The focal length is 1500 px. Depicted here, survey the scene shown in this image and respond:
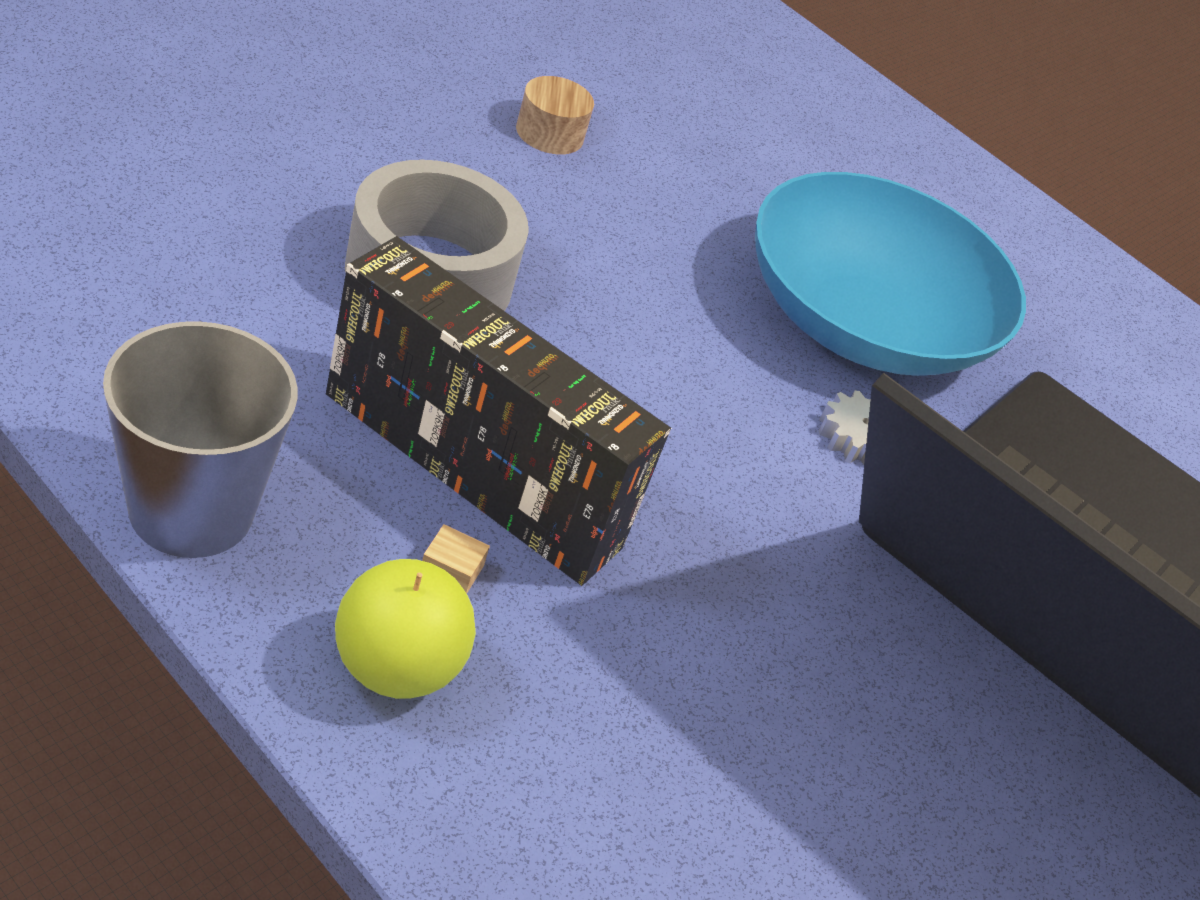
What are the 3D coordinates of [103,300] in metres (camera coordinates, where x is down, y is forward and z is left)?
(-0.081, 0.816, 0.270)

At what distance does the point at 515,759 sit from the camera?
2.232 feet

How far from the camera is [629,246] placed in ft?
3.171

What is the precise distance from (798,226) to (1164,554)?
31.2 cm

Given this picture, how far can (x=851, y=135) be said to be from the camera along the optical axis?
3.709 ft

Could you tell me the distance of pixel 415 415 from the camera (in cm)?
77.1

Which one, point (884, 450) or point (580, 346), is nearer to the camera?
point (884, 450)

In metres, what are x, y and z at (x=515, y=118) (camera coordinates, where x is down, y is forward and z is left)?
(-0.229, 1.035, 0.058)

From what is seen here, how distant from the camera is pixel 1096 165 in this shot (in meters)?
2.537

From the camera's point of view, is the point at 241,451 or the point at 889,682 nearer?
the point at 241,451

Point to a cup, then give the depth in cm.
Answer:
[196, 410], 72.7 cm

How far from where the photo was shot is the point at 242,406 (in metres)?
0.722

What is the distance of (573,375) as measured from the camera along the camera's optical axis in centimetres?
72.8

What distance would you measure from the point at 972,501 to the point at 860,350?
0.750 ft

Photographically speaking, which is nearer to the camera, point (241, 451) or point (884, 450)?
point (241, 451)

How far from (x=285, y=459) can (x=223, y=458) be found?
0.119 meters

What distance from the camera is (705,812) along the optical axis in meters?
0.686

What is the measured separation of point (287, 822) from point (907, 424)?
872 mm

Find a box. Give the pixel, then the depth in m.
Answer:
(492, 408), 0.733 m
